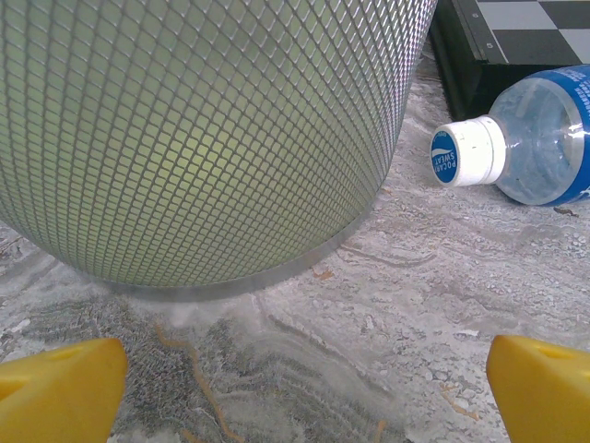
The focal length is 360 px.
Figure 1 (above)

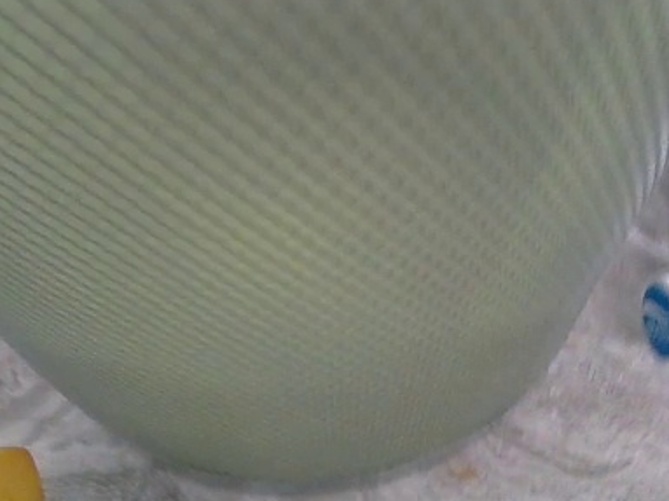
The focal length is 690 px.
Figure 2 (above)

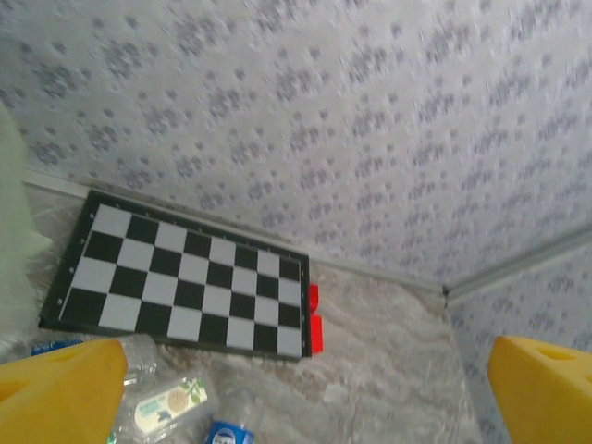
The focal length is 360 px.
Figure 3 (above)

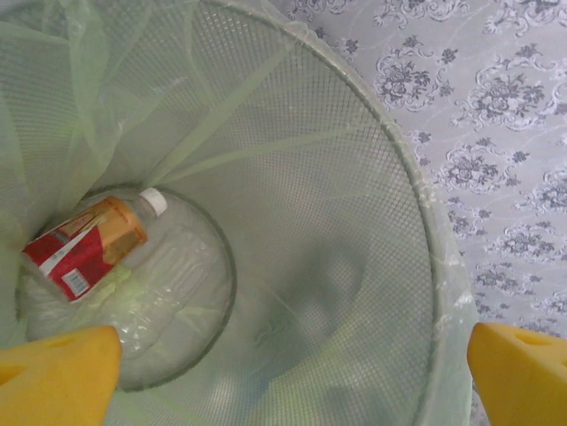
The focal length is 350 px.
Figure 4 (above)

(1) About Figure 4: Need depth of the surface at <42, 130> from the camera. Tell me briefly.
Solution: Somewhere near 7.1 inches.
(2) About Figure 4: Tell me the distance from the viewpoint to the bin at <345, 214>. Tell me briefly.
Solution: Approximately 10.0 inches.
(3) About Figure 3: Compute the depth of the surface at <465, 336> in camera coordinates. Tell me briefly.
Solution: Roughly 34.7 inches from the viewpoint.
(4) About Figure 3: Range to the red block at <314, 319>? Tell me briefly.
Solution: Somewhere near 23.7 inches.
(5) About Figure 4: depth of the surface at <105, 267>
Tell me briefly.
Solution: 12.5 inches or so.
